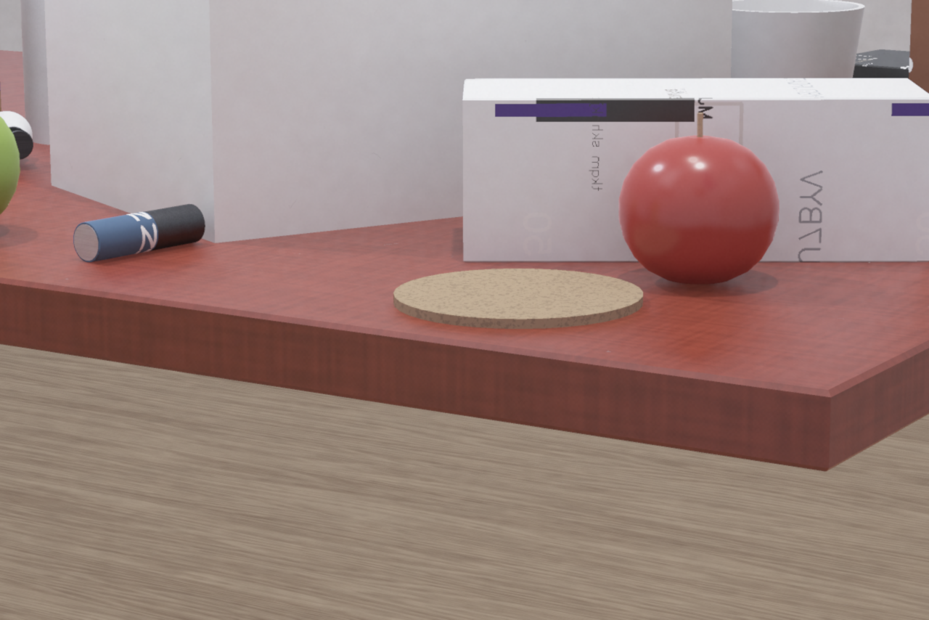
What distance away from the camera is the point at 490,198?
1.112 meters

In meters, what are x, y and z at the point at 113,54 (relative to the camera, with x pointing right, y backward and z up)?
(-0.175, -1.245, 0.127)

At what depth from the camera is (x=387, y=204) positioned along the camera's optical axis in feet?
3.980

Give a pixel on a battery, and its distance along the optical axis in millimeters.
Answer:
[138,232], 1131 millimeters

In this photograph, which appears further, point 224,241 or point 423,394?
point 224,241

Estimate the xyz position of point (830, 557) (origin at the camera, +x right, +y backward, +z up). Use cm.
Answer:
(52.8, -360.0, -35.7)

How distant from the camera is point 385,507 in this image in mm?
3857

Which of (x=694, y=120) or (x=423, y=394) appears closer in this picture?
(x=423, y=394)

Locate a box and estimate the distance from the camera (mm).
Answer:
(597,130), 1105 mm

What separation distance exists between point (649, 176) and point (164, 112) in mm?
273

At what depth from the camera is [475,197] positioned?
111.2 cm

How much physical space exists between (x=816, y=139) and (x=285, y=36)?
253 mm

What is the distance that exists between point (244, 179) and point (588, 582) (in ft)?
7.810

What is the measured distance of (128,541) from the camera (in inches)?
145.23

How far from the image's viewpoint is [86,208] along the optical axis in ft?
4.141

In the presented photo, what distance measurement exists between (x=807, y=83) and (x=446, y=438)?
3126 mm

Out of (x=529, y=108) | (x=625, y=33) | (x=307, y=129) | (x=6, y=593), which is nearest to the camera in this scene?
(x=529, y=108)

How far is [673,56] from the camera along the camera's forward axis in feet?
4.220

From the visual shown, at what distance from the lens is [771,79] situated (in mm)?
1168
